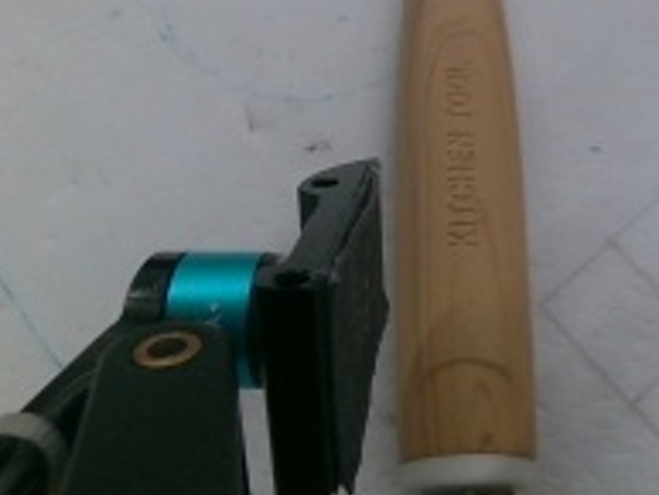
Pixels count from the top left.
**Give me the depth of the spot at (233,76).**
6.4 in.

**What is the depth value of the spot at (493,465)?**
4.3 in.

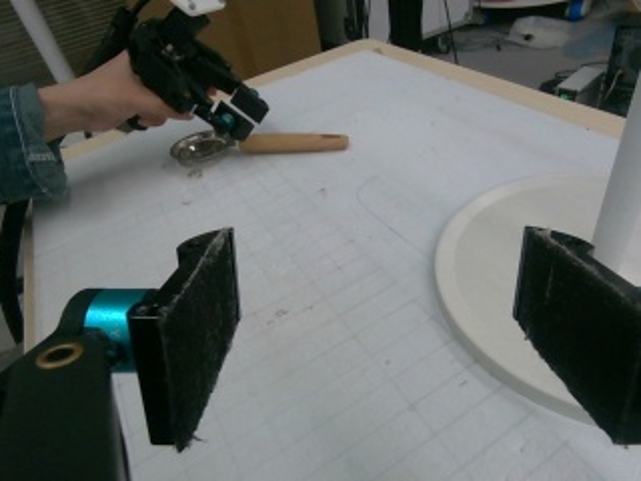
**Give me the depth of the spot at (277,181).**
17.0 in.

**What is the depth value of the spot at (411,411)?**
9.2 in.

